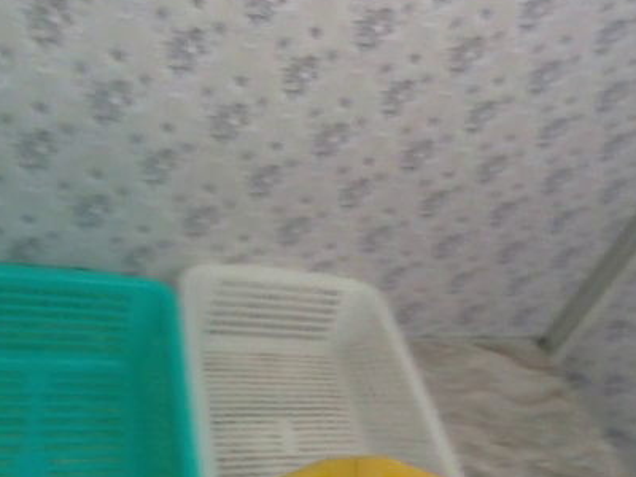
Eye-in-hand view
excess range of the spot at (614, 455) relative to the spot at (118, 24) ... 32.2 centimeters
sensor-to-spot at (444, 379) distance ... 89.2 centimeters
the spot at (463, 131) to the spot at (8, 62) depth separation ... 19.0 centimeters
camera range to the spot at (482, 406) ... 87.1 centimeters
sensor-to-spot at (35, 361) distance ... 68.3 centimeters
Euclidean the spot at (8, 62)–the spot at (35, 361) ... 31.7 centimeters
